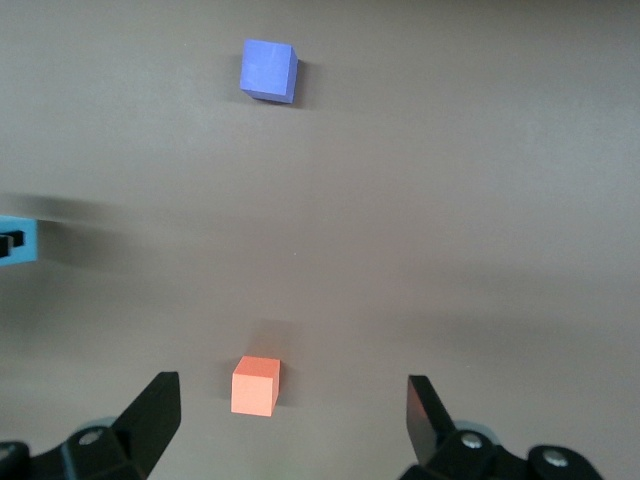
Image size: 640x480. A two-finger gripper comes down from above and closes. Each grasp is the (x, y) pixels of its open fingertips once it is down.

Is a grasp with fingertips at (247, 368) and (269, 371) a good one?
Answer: No

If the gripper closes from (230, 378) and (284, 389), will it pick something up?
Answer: Yes

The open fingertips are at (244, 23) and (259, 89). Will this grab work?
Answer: No

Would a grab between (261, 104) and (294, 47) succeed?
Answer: Yes

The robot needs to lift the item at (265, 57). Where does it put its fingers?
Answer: [[252, 102], [295, 48]]

